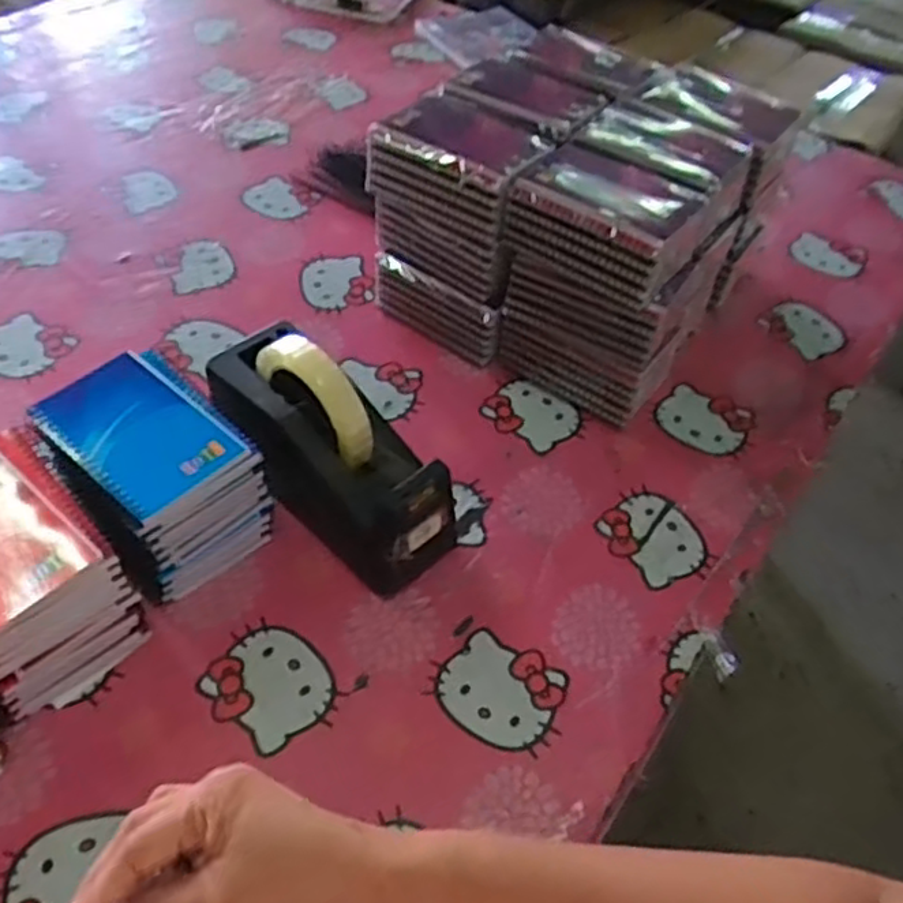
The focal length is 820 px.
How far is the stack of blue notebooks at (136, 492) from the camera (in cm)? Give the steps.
Edge pixels: (93, 369), (231, 567)
Physical span ≈ 17.1 cm
Span in the image = √((231 - 93)² + (567 - 369)²) = 241 px
Depth = focal length · physical span / span in the image = 820 · 17.1 / 241 = 58.2 cm
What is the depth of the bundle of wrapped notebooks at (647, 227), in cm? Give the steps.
Edge pixels: (718, 76), (544, 389)
Physical span ≈ 32.0 cm
Span in the image = √((718 - 544)² + (389 - 76)²) = 358 px
Depth = focal length · physical span / span in the image = 820 · 32.0 / 358 = 73.3 cm
